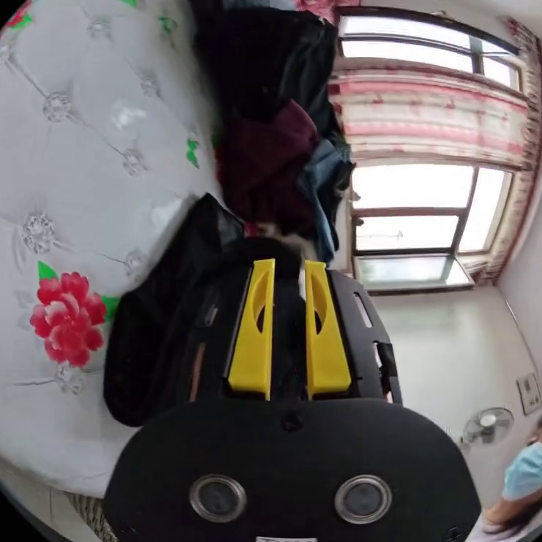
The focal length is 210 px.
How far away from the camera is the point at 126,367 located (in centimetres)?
18.2

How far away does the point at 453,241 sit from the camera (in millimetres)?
2148

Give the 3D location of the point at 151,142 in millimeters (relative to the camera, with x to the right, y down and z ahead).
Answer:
(-176, -177, 233)

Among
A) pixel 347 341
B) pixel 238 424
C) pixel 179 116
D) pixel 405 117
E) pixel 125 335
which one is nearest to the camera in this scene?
pixel 238 424

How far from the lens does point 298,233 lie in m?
0.637

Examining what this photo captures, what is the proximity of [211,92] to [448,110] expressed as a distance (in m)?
2.152

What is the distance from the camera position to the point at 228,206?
451 mm

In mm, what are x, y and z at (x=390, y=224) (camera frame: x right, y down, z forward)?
(1561, -606, 2364)

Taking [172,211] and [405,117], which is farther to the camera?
[405,117]

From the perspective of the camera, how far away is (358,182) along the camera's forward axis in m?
2.041

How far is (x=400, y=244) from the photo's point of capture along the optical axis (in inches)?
98.62

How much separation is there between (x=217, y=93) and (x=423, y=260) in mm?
2912

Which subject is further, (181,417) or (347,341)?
(347,341)

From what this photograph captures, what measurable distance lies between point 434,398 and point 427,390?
11.4 cm

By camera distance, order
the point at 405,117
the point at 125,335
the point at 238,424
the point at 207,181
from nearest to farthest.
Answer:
the point at 238,424 < the point at 125,335 < the point at 207,181 < the point at 405,117

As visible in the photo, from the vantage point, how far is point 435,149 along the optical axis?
4.484 ft

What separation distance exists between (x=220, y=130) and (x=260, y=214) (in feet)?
0.753

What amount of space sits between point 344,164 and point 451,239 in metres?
2.889

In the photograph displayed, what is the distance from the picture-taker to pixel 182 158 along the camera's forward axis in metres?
0.299

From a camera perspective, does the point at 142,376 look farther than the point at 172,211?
No

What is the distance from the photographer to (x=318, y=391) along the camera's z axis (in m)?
0.061

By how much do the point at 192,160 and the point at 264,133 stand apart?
185 millimetres

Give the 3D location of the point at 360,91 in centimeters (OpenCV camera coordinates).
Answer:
(70.8, -151.3, 119.8)
